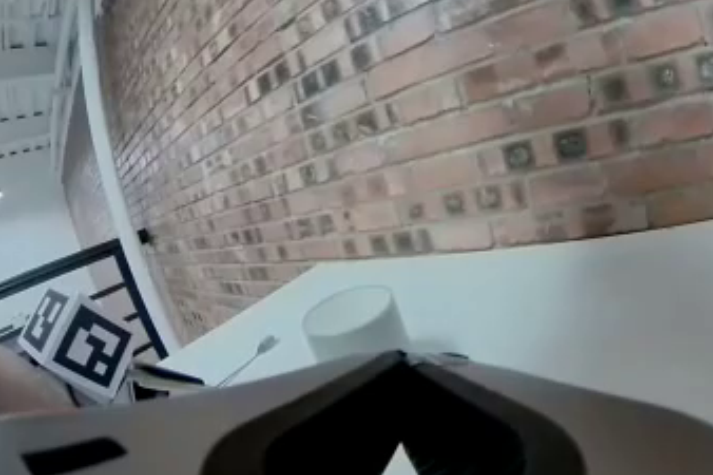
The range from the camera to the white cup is 243 mm.
